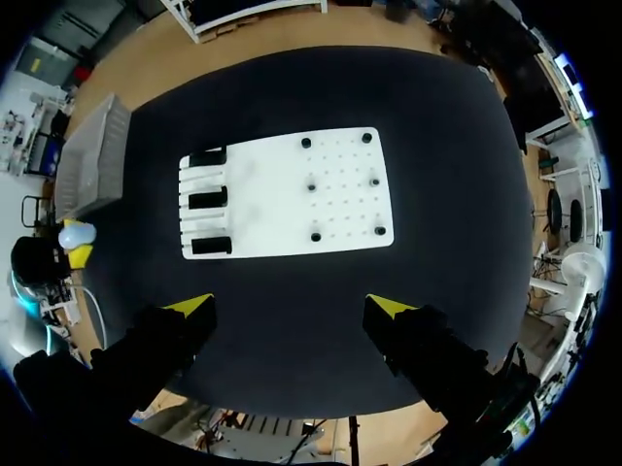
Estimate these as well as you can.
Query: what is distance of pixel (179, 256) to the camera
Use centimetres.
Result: 28.2 centimetres
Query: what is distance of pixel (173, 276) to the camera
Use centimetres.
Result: 28.4 centimetres
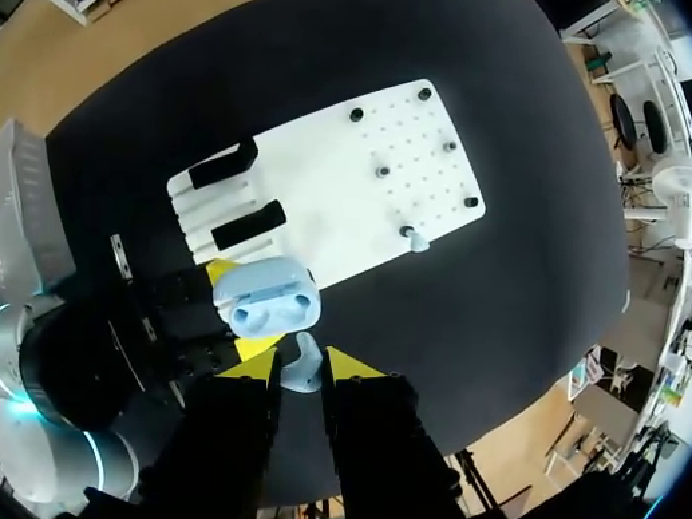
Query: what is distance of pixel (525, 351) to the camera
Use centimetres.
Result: 32.8 centimetres
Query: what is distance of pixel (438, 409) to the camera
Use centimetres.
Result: 31.9 centimetres
